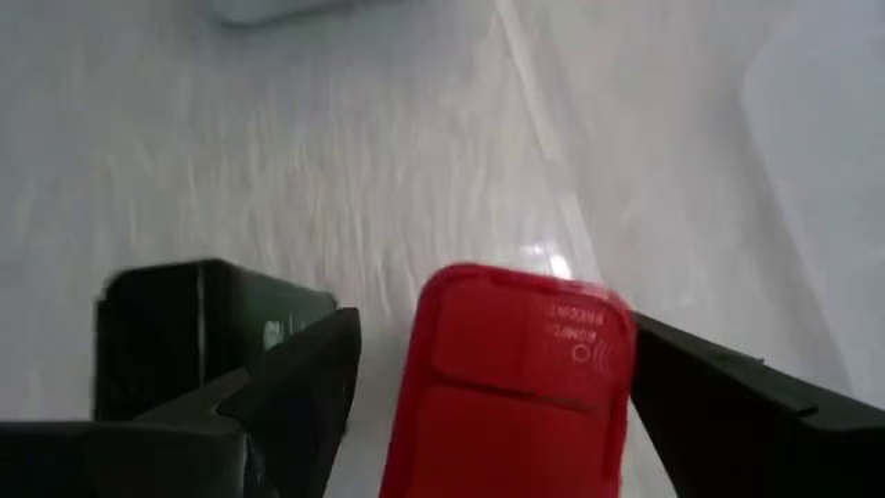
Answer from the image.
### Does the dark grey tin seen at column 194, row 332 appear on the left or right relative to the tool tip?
left

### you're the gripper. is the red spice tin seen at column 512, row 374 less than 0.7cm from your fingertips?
no

